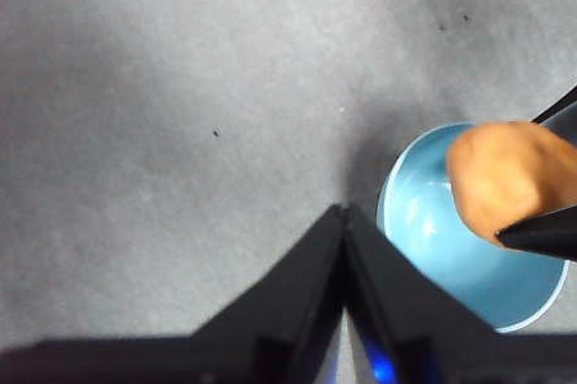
[request] Can you estimate how wide the held potato actually is?
[reply] 2.4 in
[request] How far is the bowl at (435, 235) located from the held potato at (518, 175)?
[reply] 5.0 in
[request] I'd like the distance from the camera to the held potato.
[reply] 10.5 in
